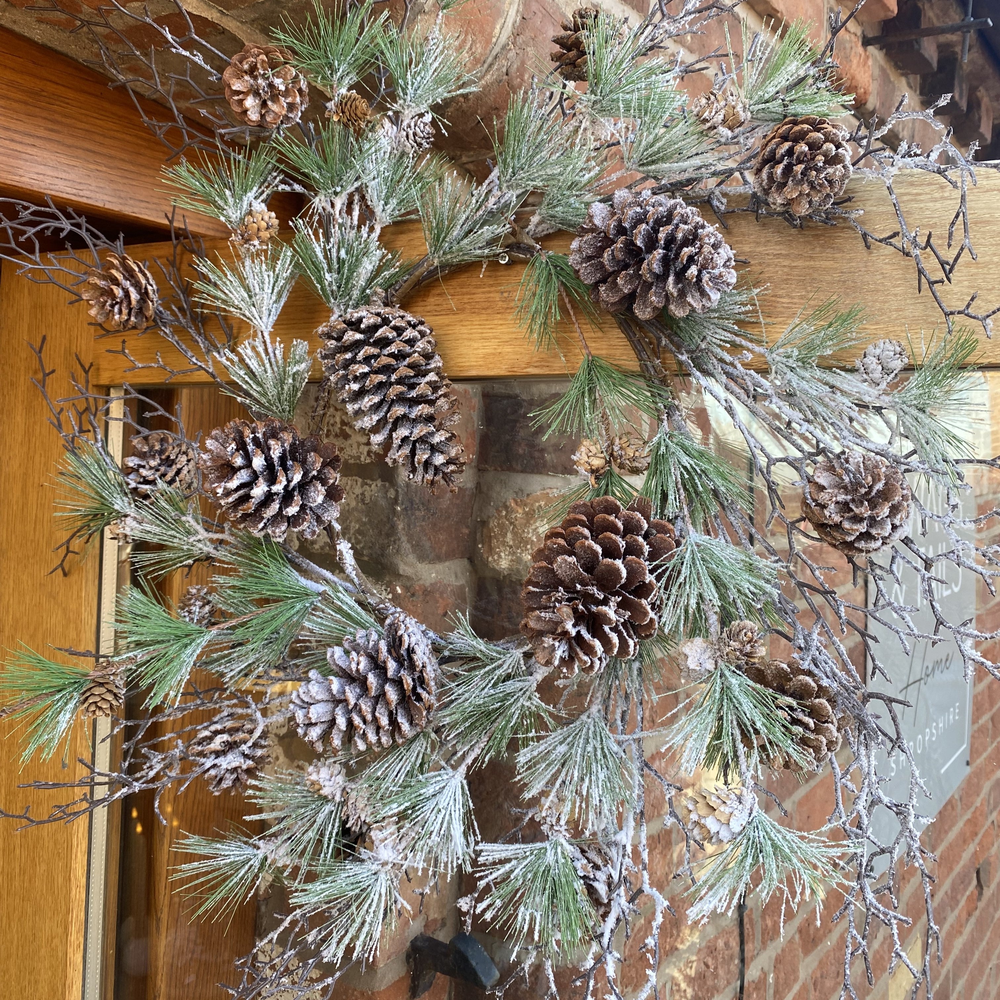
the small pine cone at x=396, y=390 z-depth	57.6 cm
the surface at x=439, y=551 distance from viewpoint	77.3 cm
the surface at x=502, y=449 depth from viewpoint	79.5 cm
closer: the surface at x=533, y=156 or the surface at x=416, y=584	the surface at x=533, y=156
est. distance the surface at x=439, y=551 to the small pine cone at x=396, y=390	22.0 cm
